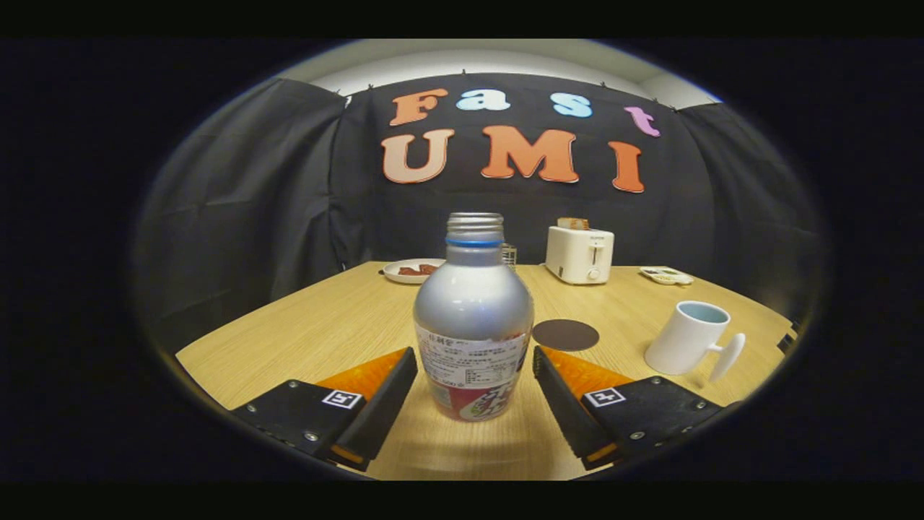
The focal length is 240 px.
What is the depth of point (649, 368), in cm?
19.2
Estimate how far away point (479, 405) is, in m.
0.141
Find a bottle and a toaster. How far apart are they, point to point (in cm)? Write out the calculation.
Bottle: pixel (473, 304), depth ≈ 11.7 cm
Toaster: pixel (579, 248), depth ≈ 49.6 cm
Difference in the image plane ≈ 26.4 cm
Depth difference = 49.6 - 11.7 = 37.9 cm
Straight-line distance = √(difference in the image plane² + depth difference²) = √(26.4² + 37.9²) = 46.2 cm
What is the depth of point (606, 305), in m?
0.401
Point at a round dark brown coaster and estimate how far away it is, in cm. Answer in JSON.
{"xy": [563, 334], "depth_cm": 30.4}
